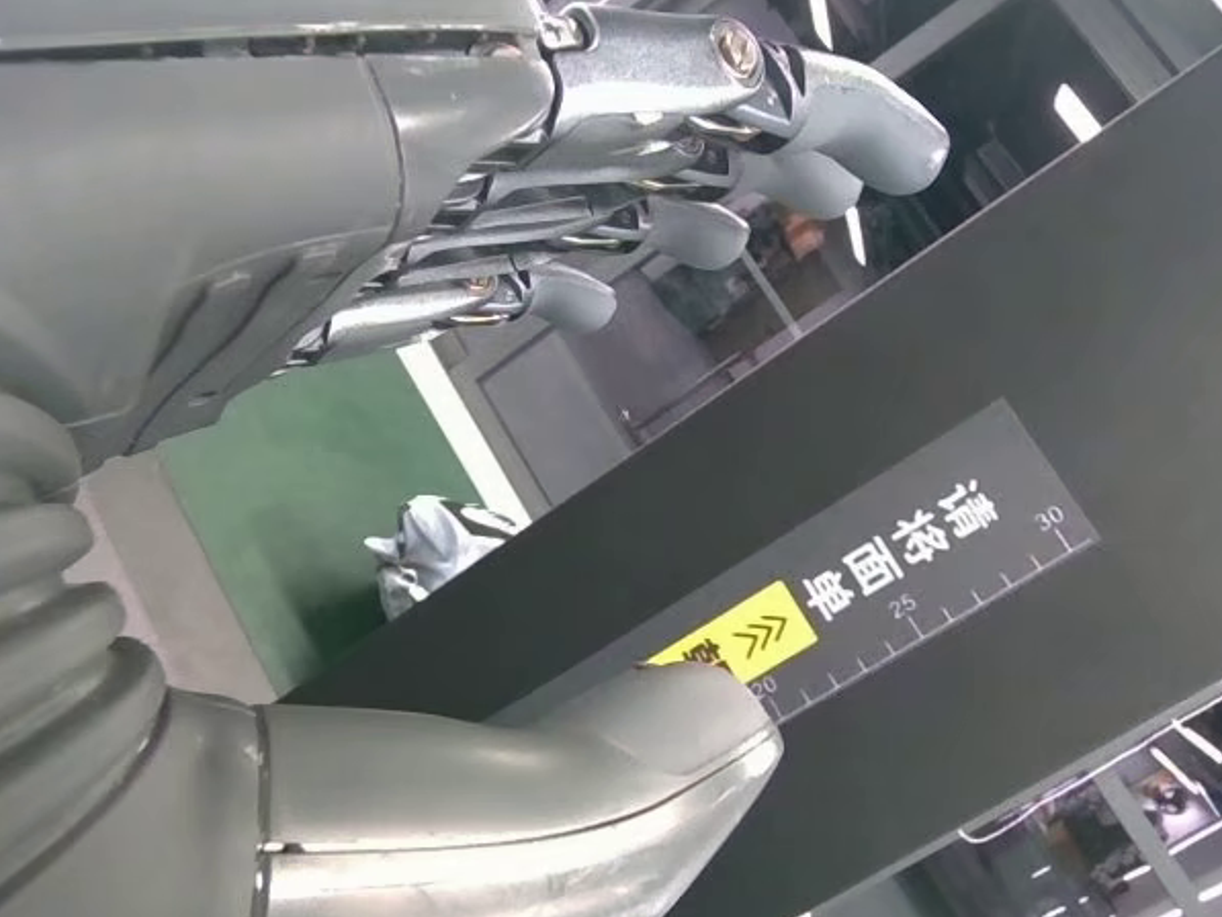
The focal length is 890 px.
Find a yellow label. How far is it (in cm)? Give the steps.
Location: (760, 633)
Endpoints: (717, 618), (752, 678)
Size in the image = √((752 - 717)² + (678 - 618)²) = 69 px
Actual size ≈ 2.2 cm
Depth = focal length × actual size / size in the image = 890 × 2.2 / 69 = 28.4 cm
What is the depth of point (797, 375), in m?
0.283
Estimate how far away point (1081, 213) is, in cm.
26.3
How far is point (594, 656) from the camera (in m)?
0.297
